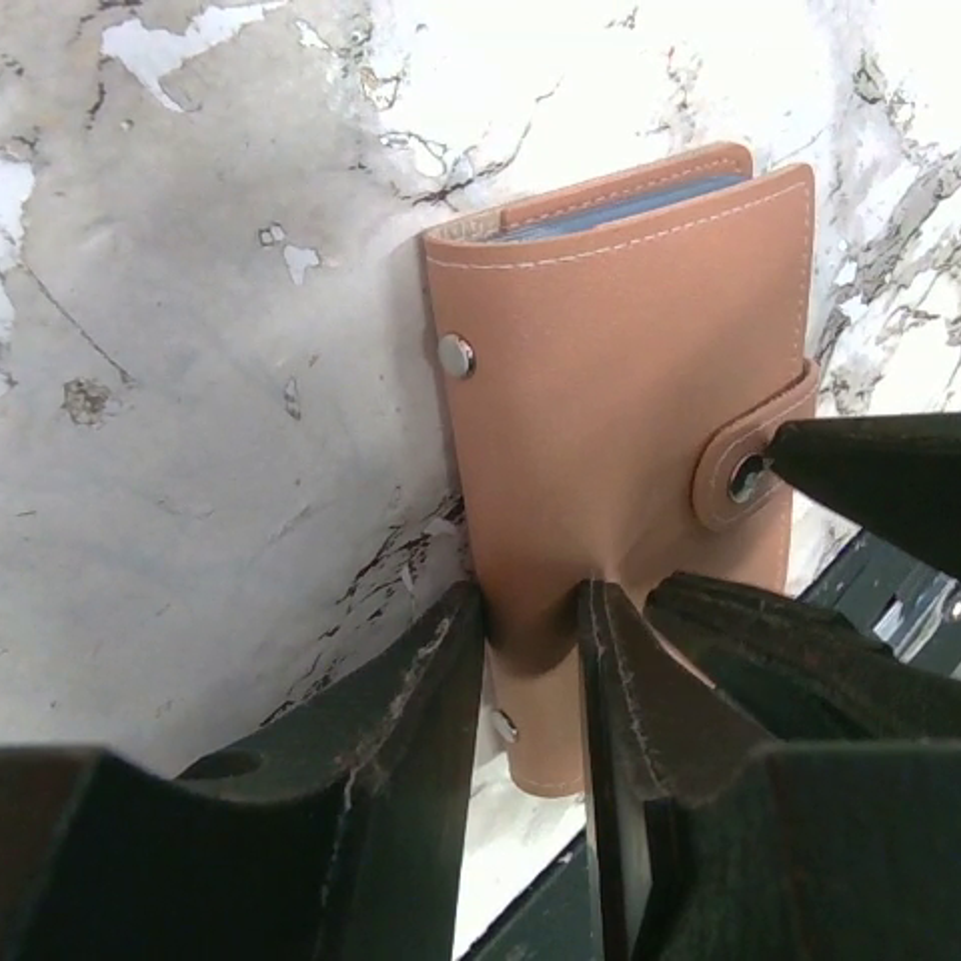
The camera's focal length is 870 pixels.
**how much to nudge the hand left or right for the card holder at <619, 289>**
Looks like 14 mm right.

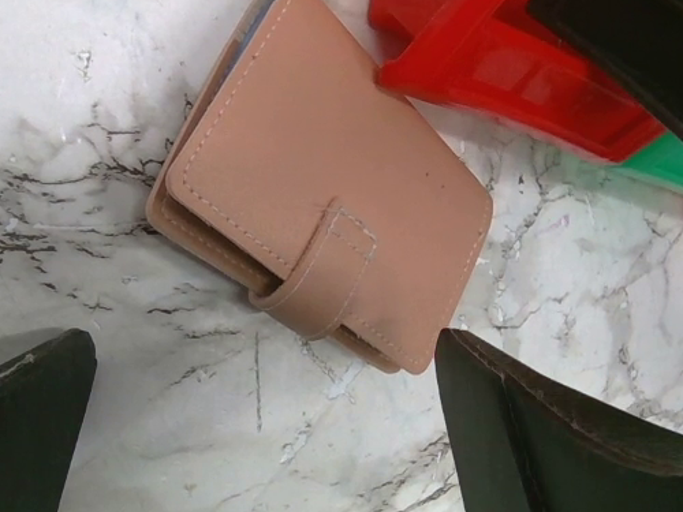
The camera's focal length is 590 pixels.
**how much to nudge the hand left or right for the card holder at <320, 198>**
Looks like 14 mm right.

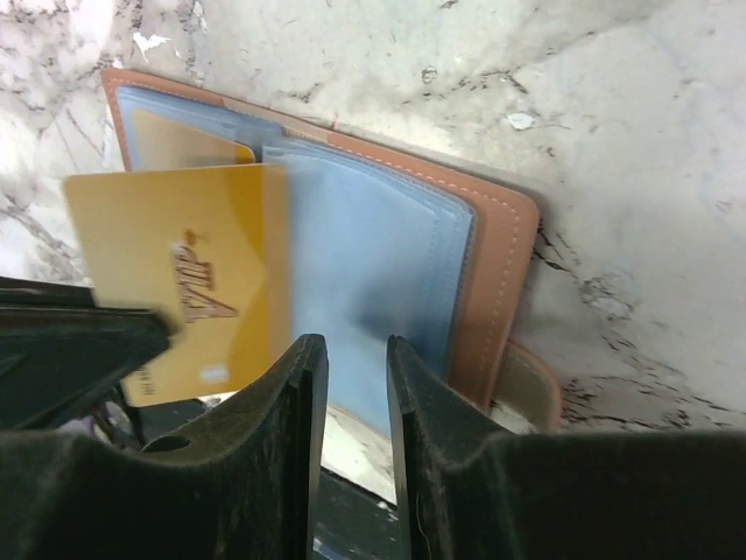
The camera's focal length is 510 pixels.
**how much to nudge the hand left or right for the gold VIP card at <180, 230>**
Looks like 47 mm left.

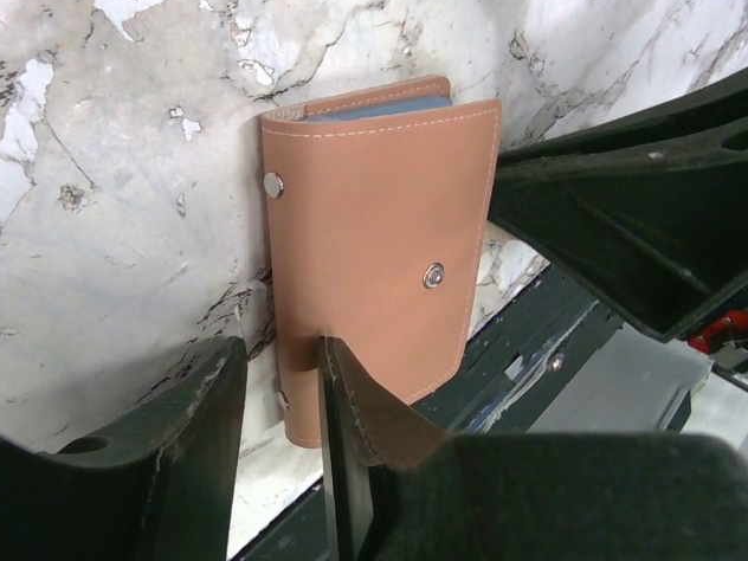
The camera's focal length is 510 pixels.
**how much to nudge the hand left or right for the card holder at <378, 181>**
Looks like 26 mm right.

